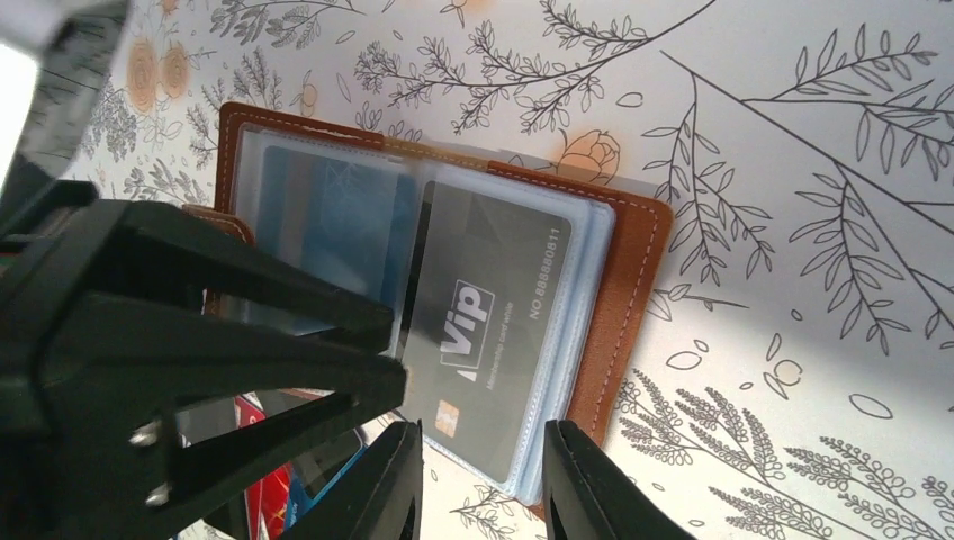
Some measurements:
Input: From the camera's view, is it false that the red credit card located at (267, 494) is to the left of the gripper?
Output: no
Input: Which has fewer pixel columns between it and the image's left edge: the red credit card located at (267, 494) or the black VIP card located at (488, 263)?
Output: the red credit card
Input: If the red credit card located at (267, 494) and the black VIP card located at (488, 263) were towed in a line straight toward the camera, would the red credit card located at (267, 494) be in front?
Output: no
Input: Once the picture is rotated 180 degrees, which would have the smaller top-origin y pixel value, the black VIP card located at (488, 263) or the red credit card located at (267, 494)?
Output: the red credit card
